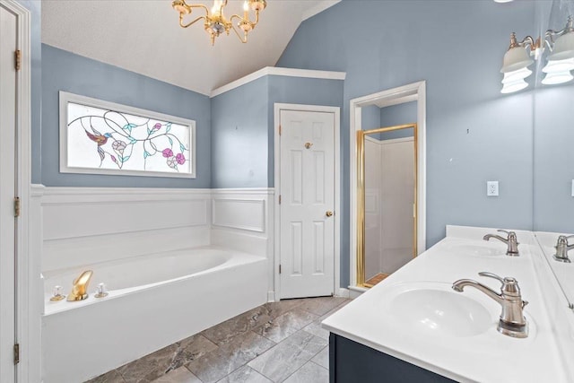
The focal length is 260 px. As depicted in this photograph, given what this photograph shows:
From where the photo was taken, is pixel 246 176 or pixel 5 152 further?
pixel 246 176

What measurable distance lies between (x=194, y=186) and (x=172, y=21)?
1744mm

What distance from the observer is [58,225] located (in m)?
2.29

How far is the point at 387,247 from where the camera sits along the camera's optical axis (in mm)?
3455

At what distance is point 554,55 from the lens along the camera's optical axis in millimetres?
989

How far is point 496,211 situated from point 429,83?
116cm

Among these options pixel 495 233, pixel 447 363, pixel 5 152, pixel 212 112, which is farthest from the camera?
pixel 212 112

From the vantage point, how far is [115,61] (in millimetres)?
2568

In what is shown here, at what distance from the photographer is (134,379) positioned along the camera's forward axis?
1602 mm

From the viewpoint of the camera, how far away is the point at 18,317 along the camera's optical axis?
1.34 meters

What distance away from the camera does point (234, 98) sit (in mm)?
3123

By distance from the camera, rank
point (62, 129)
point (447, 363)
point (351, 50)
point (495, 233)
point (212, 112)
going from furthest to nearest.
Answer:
point (212, 112)
point (351, 50)
point (62, 129)
point (495, 233)
point (447, 363)

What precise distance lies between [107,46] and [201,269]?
2.38 meters

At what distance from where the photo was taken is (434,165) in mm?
2230

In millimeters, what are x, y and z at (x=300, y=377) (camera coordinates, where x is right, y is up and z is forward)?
(85, -1133, 1613)

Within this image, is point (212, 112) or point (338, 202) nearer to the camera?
point (338, 202)

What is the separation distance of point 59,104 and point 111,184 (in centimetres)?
80

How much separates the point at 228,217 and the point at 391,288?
8.12 ft

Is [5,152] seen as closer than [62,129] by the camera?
Yes

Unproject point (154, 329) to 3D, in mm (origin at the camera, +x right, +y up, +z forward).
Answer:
(-947, -989, 1893)

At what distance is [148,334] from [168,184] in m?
1.66

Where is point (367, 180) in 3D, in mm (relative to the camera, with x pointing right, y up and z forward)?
(947, 127, 3117)

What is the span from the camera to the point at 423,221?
2.28 metres
